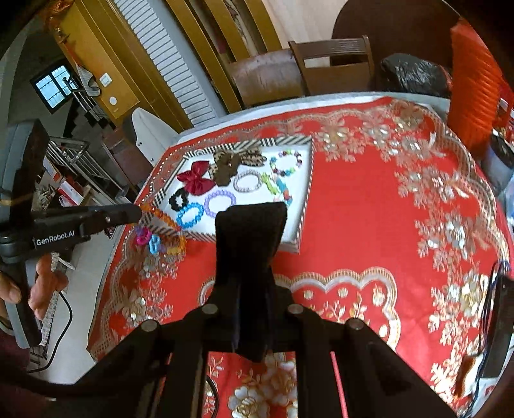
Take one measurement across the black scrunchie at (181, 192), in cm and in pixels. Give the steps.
Real size ≈ 5.2 cm
Edges: (171, 208), (187, 191)
Size in the image = √((187 − 171)² + (208 − 191)²) = 23 px
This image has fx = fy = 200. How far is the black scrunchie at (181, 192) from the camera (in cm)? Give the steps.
Distance from the camera = focal length × real size ÷ size in the image = 200 × 5.2 ÷ 23 = 45.2 cm
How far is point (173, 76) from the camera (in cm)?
87.0
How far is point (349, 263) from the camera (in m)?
0.228
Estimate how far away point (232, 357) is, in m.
0.210
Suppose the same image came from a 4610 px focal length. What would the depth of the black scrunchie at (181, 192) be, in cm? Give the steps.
Distance from the camera = focal length × real size ÷ size in the image = 4610 × 5.2 ÷ 23 = 1042.3 cm
